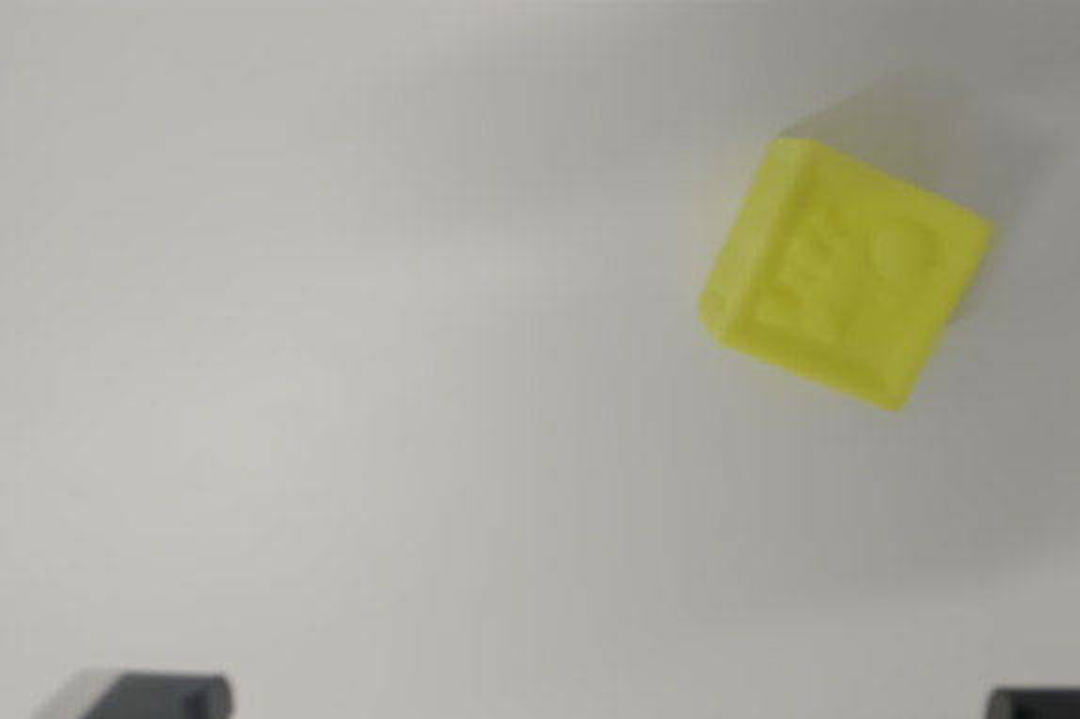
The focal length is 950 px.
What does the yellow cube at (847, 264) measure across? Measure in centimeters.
Looks like 6.3 cm.

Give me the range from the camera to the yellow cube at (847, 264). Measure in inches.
I'd estimate 9.4 in.

